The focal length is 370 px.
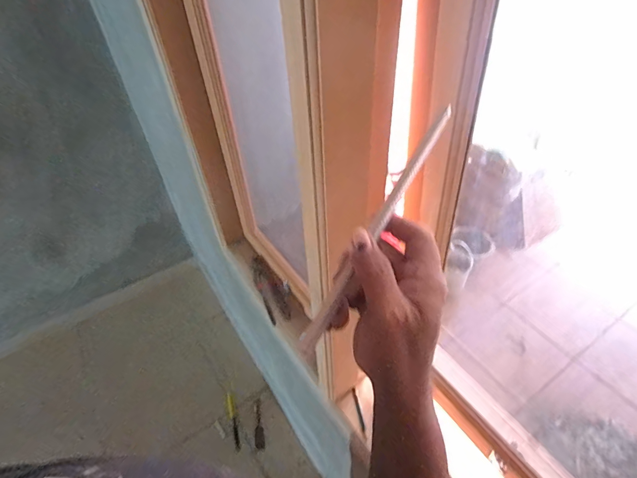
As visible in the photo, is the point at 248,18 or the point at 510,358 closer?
the point at 248,18

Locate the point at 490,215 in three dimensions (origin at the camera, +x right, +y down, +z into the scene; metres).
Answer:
(0.975, -0.132, 2.075)

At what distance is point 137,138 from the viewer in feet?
5.344

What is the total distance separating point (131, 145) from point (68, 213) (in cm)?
47.4

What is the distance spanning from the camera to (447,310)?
2070 millimetres

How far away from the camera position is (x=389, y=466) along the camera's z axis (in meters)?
0.324

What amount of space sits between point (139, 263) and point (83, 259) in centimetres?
26.0

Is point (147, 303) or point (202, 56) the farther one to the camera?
point (147, 303)

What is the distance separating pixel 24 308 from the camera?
6.038ft

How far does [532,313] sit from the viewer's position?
6.535 ft

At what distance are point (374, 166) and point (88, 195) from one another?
5.861 feet

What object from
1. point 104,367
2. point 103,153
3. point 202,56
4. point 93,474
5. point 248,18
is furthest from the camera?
point 104,367

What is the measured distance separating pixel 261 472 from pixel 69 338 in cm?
125.2

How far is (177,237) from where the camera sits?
2024mm

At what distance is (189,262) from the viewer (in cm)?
209.3

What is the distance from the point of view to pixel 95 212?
180.3cm

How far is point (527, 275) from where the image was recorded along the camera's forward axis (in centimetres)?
214.5

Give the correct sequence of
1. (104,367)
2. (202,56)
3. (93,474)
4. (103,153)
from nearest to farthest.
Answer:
(93,474) < (202,56) < (103,153) < (104,367)

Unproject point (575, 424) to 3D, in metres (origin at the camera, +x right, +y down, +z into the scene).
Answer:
(1.077, 0.775, 1.533)

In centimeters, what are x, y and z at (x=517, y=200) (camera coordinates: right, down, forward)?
(120.8, -23.5, 222.7)

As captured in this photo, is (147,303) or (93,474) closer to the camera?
(93,474)

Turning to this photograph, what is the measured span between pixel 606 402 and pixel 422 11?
82.71 inches

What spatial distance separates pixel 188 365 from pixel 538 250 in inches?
84.47
